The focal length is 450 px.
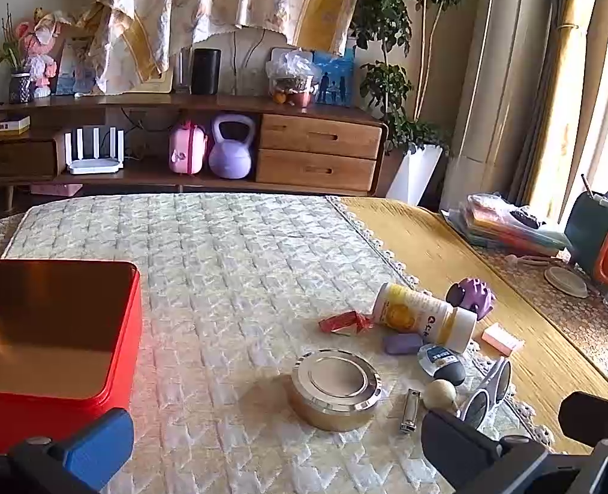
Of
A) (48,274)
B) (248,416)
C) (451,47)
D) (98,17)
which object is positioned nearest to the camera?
(248,416)

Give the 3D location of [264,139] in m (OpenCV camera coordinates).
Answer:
(-0.156, -0.434, 1.778)

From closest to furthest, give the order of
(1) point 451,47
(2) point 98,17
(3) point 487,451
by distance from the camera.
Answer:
1. (3) point 487,451
2. (2) point 98,17
3. (1) point 451,47

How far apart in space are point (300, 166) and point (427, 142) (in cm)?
57.9

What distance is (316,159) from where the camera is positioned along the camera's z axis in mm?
1853

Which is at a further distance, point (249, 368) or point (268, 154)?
point (268, 154)

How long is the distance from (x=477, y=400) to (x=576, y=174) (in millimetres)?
1781

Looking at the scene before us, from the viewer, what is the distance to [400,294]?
457 mm

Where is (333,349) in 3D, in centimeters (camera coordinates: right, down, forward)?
(2.9, 9.9, 42.9)

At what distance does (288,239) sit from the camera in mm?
641

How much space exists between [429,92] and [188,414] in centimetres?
196.1

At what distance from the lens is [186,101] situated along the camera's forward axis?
1.73 metres

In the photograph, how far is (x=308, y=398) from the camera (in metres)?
0.33

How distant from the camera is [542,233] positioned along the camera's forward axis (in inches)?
28.66

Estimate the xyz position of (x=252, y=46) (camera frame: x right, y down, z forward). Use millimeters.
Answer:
(-223, -938, 1934)

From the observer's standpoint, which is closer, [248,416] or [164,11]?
[248,416]

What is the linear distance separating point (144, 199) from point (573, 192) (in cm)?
181.0

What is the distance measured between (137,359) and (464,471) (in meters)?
0.34

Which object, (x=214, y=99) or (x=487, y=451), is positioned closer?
(x=487, y=451)

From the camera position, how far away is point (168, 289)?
0.48m

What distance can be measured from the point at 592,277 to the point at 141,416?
2.403 ft

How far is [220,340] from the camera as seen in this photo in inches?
16.41

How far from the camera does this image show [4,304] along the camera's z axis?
387mm
